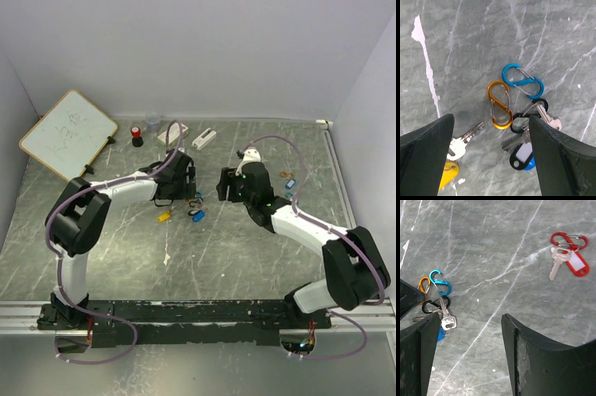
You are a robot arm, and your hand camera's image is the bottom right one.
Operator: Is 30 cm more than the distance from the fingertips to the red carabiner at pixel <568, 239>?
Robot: Yes
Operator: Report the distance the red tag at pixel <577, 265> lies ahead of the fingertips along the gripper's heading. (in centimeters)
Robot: 10.3 cm from the fingertips.
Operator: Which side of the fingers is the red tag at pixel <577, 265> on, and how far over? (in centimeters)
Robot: Maybe 15.2 cm right.
